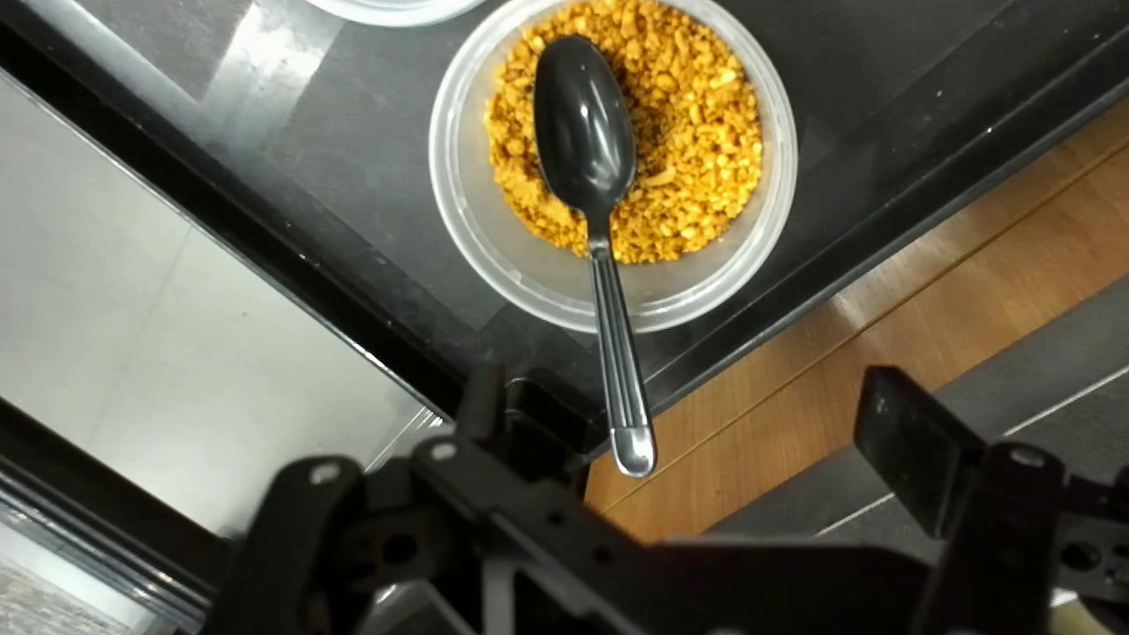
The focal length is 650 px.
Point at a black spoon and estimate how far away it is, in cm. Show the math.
Location: (606, 272)
Edge pixels: (563, 38), (653, 470)
Size in the image = √((653 - 563)² + (470 - 38)²) = 441 px
Real size ≈ 15.2 cm
Depth = focal length × real size / size in the image = 650 × 15.2 / 441 = 22.4 cm
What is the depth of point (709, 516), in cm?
39.3
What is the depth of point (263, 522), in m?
0.094
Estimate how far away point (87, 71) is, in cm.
27.4
